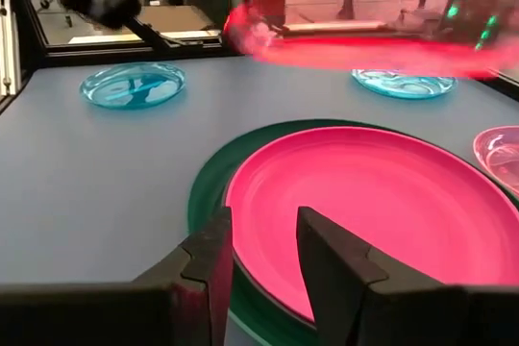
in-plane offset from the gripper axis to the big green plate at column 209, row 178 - 36 mm to the left and 37 mm down
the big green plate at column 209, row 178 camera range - 254 mm
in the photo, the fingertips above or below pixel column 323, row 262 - above
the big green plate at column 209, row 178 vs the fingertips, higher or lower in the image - higher
